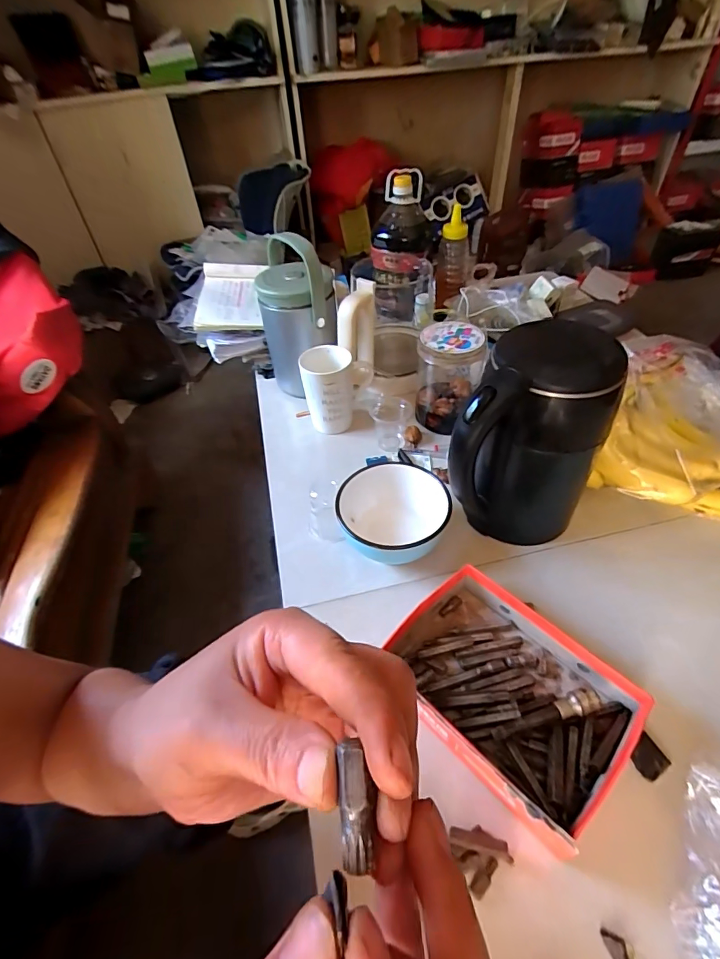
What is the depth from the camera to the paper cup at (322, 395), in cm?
72.0
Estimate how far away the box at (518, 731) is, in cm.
42.1
